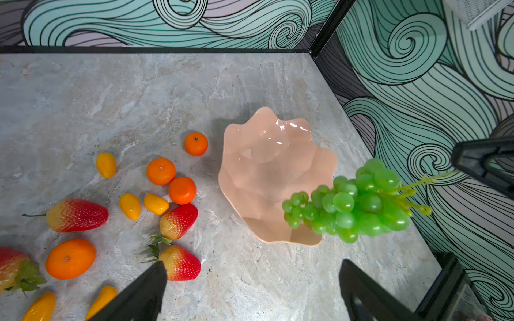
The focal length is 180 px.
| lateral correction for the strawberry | left |
